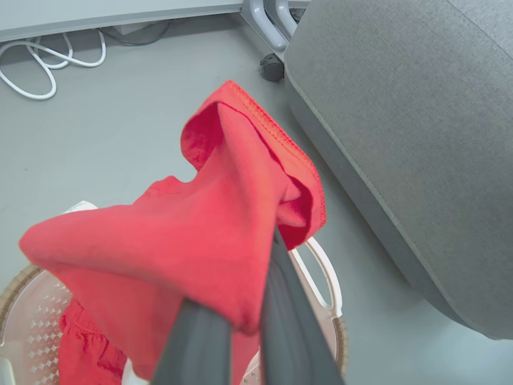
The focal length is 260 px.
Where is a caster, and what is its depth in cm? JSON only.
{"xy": [271, 67], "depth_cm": 62.2}
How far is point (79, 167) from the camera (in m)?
0.43
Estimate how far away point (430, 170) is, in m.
0.32
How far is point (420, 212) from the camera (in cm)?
34.9
